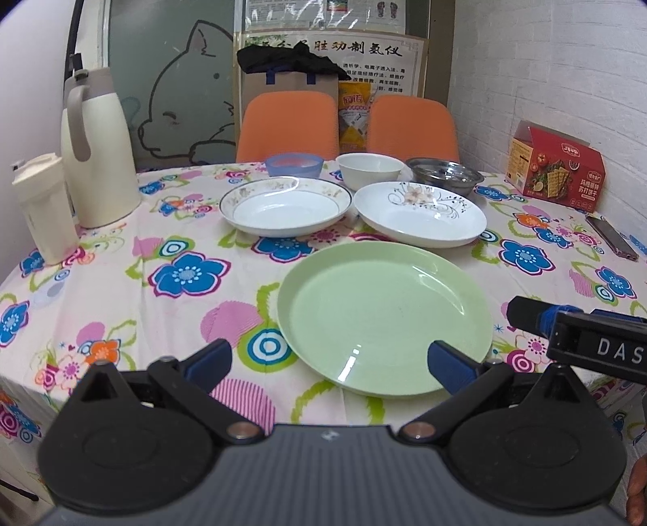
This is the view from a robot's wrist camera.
Q1. does the green plate @ (384, 311) sit closer to the lens than pixel (500, 269) does
A1. Yes

Q2. How far off is pixel (352, 423) from the green plate @ (384, 311), in inches?
A2. I'd say 4.3 inches.

Q3. Is it pixel (167, 151) or pixel (352, 423) that's closer to the camera?
A3. Going with pixel (352, 423).

Q4. Distance from camera to pixel (449, 406): does it exceed 1 inch?
A4. Yes

Q5. Is pixel (522, 340) or is pixel (243, 218) the farther one from the camera?
A5. Probably pixel (243, 218).

Q6. 50 inches — is pixel (216, 173) closer than that to the camera?
A6. Yes

